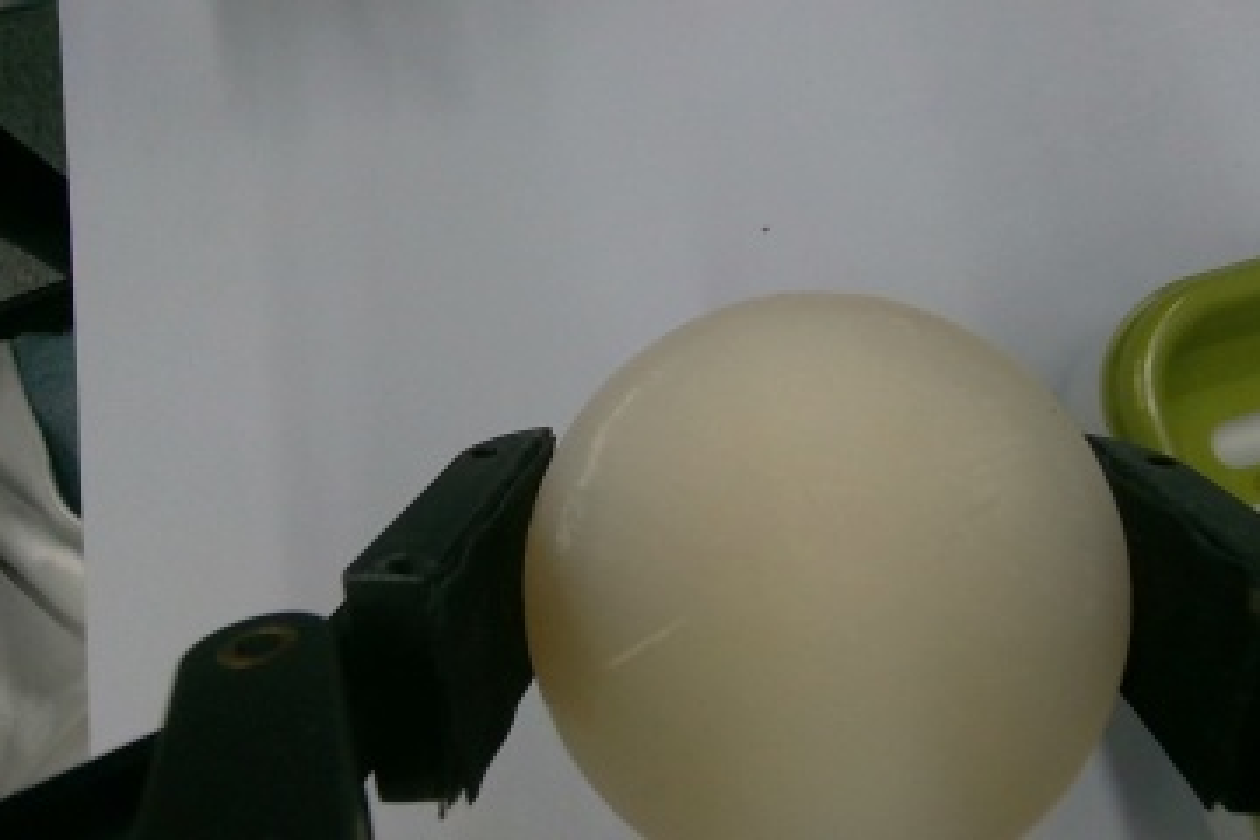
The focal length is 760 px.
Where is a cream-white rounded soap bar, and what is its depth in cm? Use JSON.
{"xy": [831, 603], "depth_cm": 7.0}
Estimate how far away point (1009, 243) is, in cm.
16.9
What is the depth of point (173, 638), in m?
0.170
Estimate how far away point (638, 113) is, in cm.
18.2
